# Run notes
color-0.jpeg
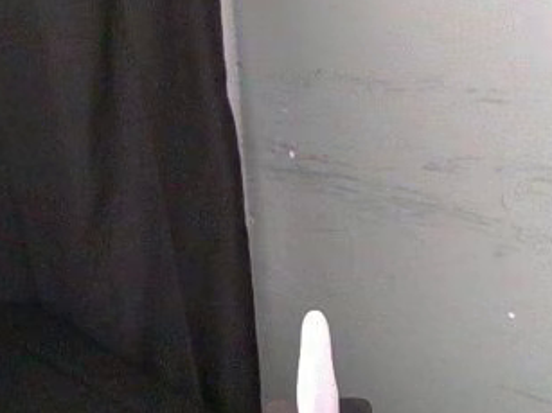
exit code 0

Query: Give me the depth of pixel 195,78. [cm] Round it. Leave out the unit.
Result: 96
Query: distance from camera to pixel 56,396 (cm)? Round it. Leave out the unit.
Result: 75
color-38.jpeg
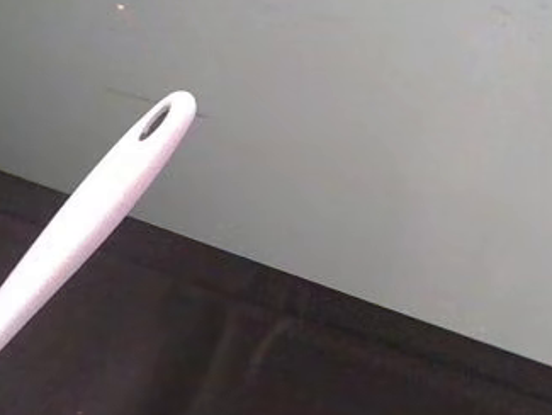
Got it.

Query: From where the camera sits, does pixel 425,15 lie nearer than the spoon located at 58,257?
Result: no
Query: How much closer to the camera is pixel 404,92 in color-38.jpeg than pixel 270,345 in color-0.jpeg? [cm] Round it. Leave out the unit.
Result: 44
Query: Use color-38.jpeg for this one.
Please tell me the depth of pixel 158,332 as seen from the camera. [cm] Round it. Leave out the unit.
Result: 34
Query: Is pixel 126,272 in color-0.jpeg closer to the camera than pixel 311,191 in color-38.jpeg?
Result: no
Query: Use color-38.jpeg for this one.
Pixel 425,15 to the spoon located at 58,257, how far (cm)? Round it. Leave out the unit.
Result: 53
